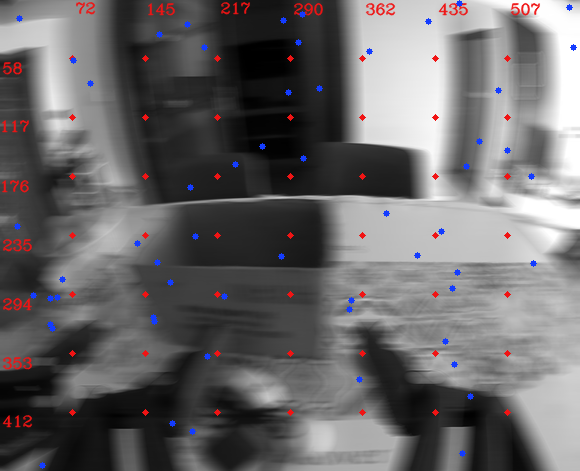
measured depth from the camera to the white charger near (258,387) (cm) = 22.7
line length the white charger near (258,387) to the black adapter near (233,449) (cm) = 7.3
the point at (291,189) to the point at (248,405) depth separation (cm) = 162.0
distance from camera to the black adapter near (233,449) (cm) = 17.7
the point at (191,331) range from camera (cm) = 29.0
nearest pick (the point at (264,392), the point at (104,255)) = point at (264,392)
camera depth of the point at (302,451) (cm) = 17.8
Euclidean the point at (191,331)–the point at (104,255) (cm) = 29.7
